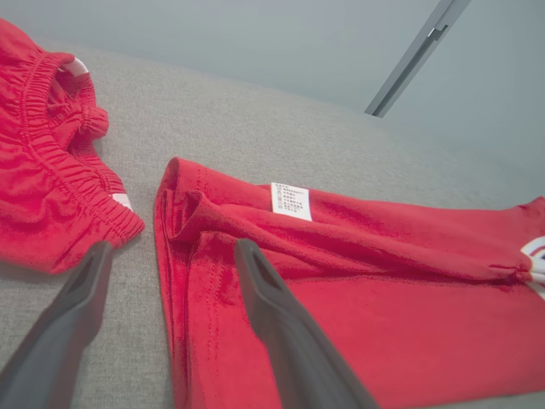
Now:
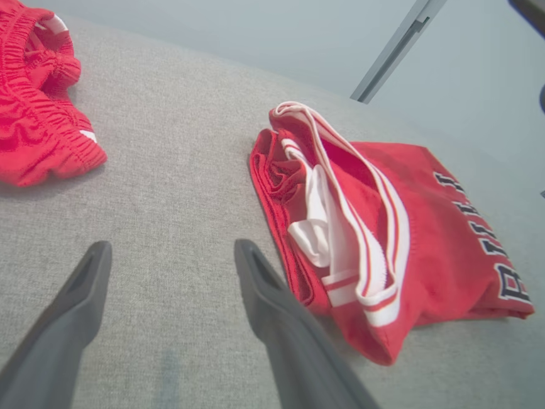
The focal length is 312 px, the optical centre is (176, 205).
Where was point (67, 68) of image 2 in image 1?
[95, 123]
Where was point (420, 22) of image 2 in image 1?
[438, 30]
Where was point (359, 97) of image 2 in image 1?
[375, 110]
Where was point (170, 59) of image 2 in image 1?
[192, 91]
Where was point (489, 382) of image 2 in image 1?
out of view
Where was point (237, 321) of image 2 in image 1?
out of view
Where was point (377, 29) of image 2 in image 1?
[394, 40]
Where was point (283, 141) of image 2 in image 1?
moved
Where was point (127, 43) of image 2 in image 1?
[147, 75]
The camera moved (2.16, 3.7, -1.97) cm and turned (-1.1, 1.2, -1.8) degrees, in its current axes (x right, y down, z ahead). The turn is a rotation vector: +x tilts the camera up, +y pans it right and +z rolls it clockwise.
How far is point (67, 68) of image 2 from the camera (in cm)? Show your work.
Match in image 1: (95, 123)
Lens distortion: small
With the camera's turn undone = (95, 123) rotated by (1.1, -1.2, 1.8) degrees = (90, 113)
Parallax in y = 113 - 68 = 45 px
Pixels from centre = 113 - 205 = -92 px
Depth = (focal length * move down - pixels from centre * move ahead) / parallax = (312 * 3.7 - (-92) * (-1.97)) / 45 = (1154.4 - 181.24) / 45 = 973.16 / 45 = 21.6 cm
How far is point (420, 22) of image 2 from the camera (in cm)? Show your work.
Match in image 1: (438, 30)
Lens distortion: too large to triangulate
Depth by eye ~ 67.0 cm
